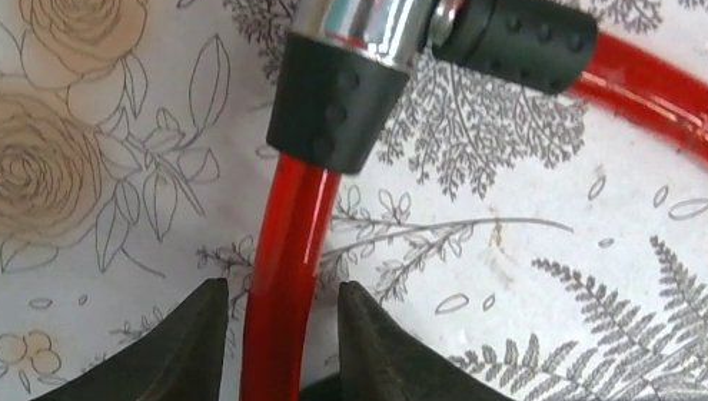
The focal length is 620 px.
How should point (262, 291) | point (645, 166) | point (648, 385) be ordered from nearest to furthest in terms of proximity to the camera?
point (262, 291) < point (645, 166) < point (648, 385)

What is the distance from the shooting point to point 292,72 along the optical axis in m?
0.110

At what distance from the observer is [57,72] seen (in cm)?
12.8

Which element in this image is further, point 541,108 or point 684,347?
point 684,347

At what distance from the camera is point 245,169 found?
14.0cm

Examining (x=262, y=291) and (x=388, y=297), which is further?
(x=388, y=297)

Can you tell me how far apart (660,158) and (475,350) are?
0.063 m

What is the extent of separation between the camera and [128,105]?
0.434ft

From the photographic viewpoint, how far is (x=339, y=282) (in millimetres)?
152

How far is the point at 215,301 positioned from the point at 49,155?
0.051 metres

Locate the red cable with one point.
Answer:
(275, 231)

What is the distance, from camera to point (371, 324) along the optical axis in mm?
113

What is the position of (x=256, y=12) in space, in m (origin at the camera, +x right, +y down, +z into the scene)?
(-0.021, -0.039, 0.128)

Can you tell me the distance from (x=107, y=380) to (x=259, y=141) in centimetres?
6.8

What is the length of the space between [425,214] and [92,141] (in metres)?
0.079

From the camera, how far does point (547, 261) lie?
15.5cm

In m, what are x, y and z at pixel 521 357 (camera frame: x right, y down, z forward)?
(0.043, 0.041, 0.165)

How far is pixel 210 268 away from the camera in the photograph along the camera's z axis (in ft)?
0.486
